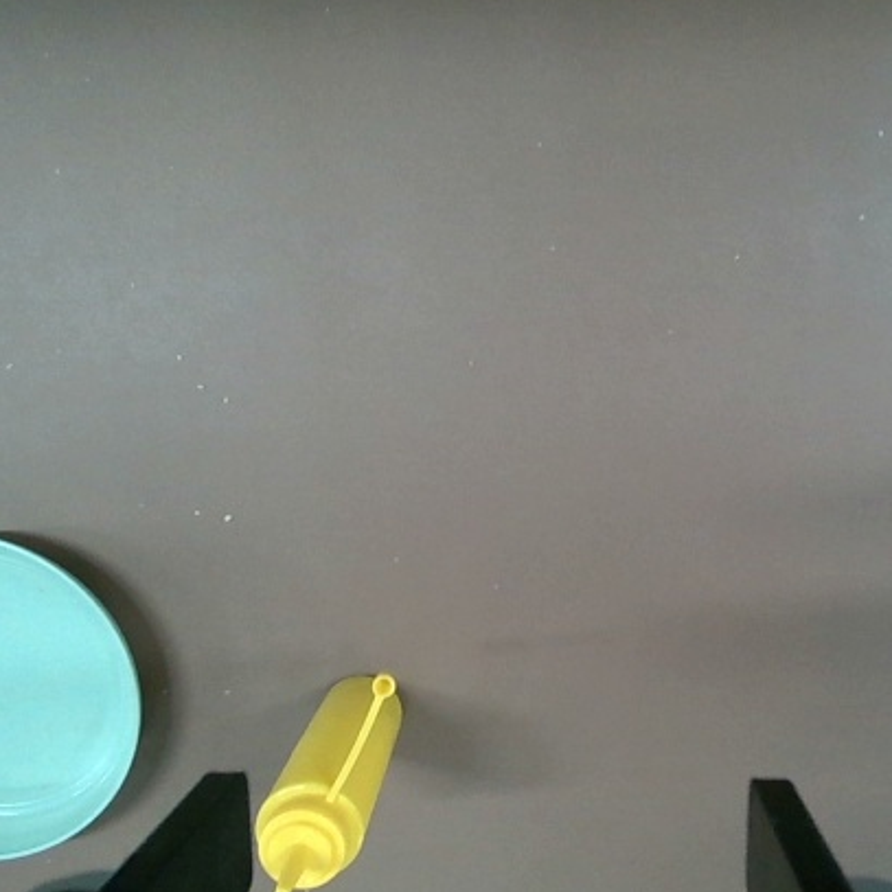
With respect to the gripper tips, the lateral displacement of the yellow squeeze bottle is 9 centimetres to the left.
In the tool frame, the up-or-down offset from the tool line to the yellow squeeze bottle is 10 centimetres down.
